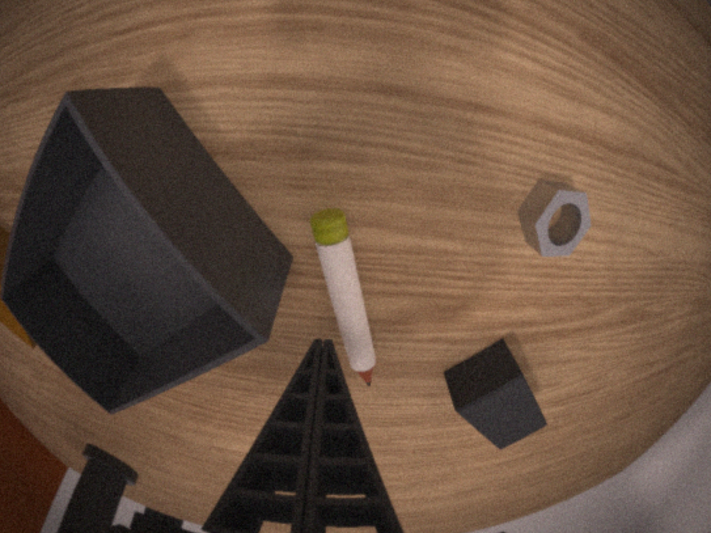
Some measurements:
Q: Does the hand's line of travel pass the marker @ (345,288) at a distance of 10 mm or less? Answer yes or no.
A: no
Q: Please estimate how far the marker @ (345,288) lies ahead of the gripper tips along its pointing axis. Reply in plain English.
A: Approx. 7 mm.
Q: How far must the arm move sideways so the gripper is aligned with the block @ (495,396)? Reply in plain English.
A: Around 74 mm right.
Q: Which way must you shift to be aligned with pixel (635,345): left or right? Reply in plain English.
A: I'd say right.
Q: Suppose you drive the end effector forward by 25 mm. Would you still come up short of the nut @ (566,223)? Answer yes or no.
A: no
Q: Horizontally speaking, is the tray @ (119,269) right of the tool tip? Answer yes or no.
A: no
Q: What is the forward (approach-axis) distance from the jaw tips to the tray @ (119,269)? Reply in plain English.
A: 15 mm from the fingertips.
